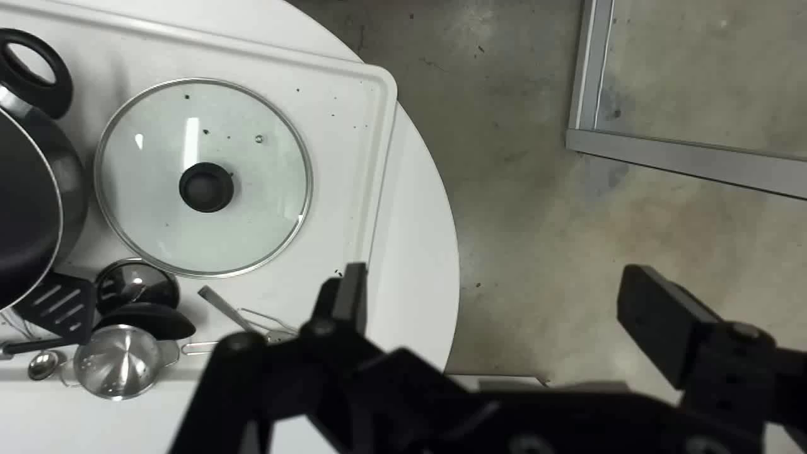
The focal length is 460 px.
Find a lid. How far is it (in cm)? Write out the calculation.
Location: (259, 208)
Edges: (200, 277), (205, 79)
Span in pixels = √((205 - 200)² + (277 - 79)²) = 198 px
Actual span ≈ 24.0 cm
Distance from the camera = focal length · actual span / span in pixels = 460 · 24.0 / 198 = 55.8 cm
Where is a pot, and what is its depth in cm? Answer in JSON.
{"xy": [28, 208], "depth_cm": 52.2}
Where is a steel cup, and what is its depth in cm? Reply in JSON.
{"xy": [120, 362], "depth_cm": 53.7}
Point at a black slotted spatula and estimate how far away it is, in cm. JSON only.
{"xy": [60, 306], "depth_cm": 51.0}
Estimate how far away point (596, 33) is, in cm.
127.4
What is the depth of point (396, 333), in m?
0.660
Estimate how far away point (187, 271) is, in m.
0.576
